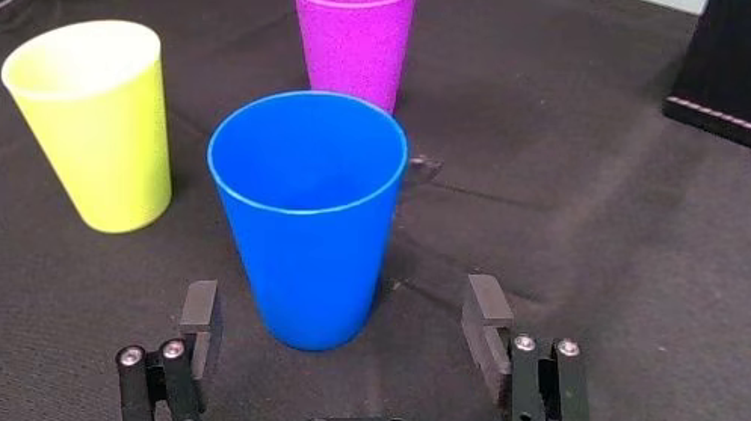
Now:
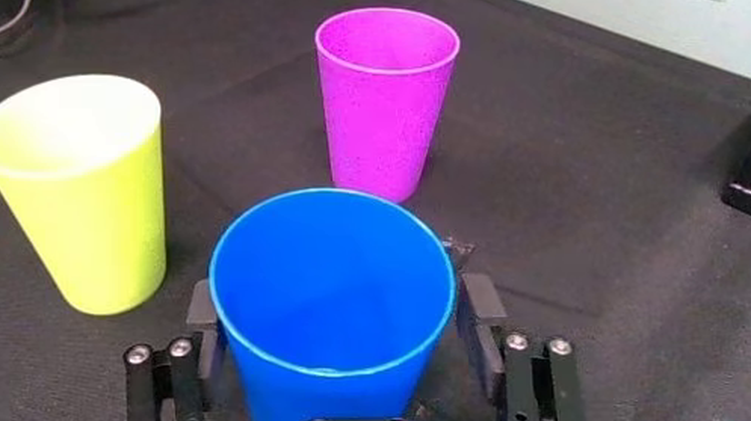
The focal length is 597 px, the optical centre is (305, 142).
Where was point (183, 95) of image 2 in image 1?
[177, 54]
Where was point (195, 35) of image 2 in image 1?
[184, 3]
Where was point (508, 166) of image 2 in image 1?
[473, 96]
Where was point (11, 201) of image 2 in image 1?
[37, 123]
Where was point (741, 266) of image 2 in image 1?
[675, 163]
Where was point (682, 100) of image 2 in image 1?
[631, 34]
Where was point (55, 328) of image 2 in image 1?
[77, 244]
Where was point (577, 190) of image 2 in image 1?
[534, 112]
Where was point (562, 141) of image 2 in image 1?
[522, 73]
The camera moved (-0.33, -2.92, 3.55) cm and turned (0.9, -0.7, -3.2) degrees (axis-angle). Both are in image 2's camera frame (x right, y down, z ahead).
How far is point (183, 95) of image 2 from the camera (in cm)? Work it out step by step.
Match in image 1: (177, 54)
Lens distortion: small
Corrected for the turn = (177, 54) rotated by (-0.9, 0.7, 3.2) degrees = (190, 57)
Disparity in y = 57 − 95 = -38 px
Pixels from centre = 57 − 142 = -85 px
Depth = (focal length × move down − pixels from centre × move ahead) / disparity = (597 × (-2.92) − (-85) × 3.55) / (-38) = (-1743.24 − (-301.75)) / (-38) = -1441.49 / (-38) = 37.9 cm
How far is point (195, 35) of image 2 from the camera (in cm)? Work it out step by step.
Match in image 1: (184, 3)
Lens distortion: small
Corrected for the turn = (184, 3) rotated by (-0.9, 0.7, 3.2) degrees = (200, 7)
Disparity in y = 7 − 35 = -28 px
Pixels from centre = 7 − 142 = -135 px
Depth = (focal length × move down − pixels from centre × move ahead) / disparity = (597 × (-2.92) − (-135) × 3.55) / (-28) = (-1743.24 − (-479.25)) / (-28) = -1263.99 / (-28) = 45.1 cm
